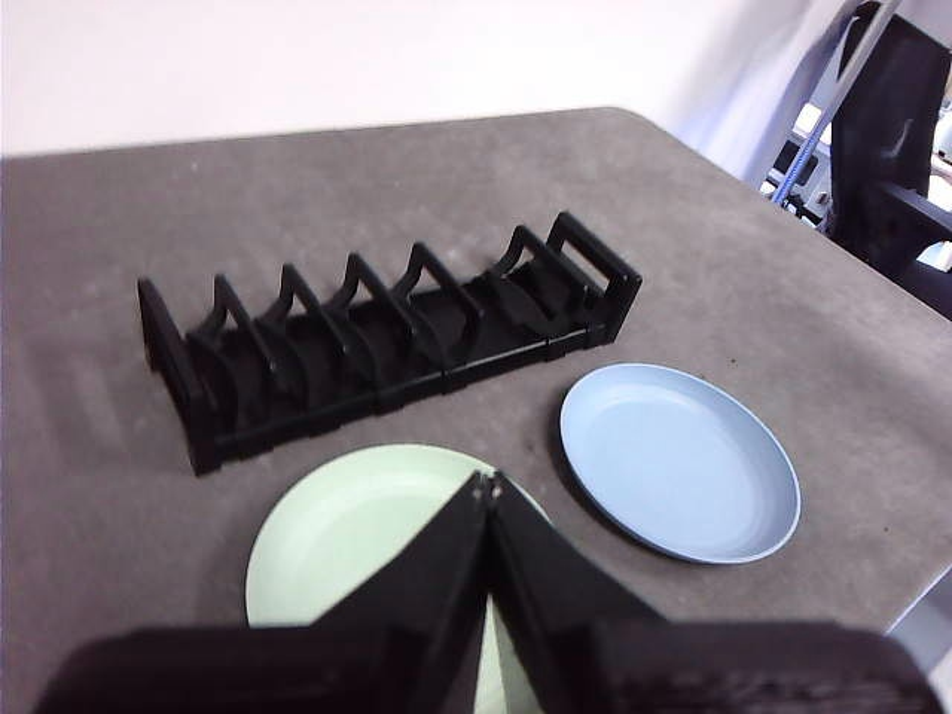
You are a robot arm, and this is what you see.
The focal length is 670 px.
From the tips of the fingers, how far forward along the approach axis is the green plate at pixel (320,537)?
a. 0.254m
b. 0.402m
a

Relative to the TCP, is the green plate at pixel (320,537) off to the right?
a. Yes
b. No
b

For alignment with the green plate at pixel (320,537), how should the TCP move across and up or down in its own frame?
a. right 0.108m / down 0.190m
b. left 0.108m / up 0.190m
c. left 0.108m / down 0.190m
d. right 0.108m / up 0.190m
c

